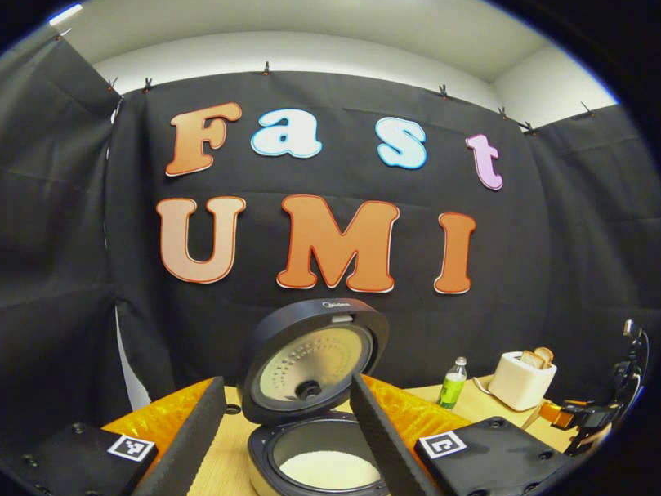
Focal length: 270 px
Question: Does point (268,311) fall at a range of less than 120 cm from the camera? Answer yes or no.
Answer: Yes.

Question: Range to point (107,277)? Round it.
Answer: About 67 cm.

Question: Find which of point (337,401) and point (433,323) lies farther from the camera.
Answer: Point (433,323).

